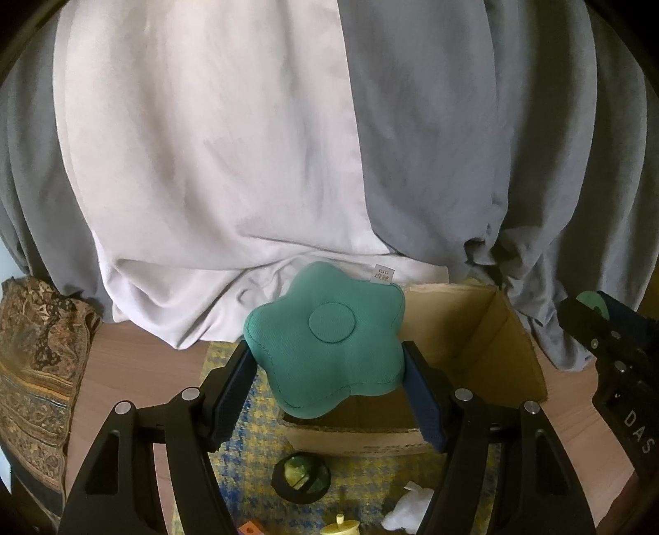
Range to the surface at x=329, y=154? Use a full sentence.
=> The surface at x=329, y=154 appears at a camera distance of 0.324 meters.
Can you tell if the surface at x=385, y=478 is more than 0.4 meters away from the camera?
=> No
I'd like the distance from the camera to the surface at x=408, y=144. Use a full sentence.
=> The depth of the surface at x=408, y=144 is 0.274 meters.
Of the two, the surface at x=476, y=299 and the surface at x=208, y=447, which is closest to the camera? Use a full sentence.
=> Of the surface at x=476, y=299 and the surface at x=208, y=447, the lower depth value goes to the surface at x=208, y=447.
